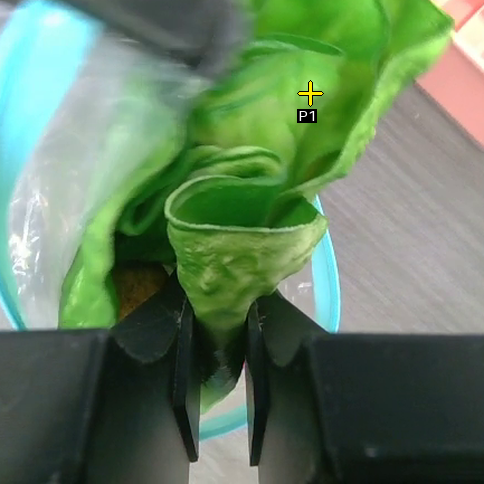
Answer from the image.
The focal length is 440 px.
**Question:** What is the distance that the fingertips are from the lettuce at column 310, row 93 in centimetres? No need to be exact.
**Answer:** 6

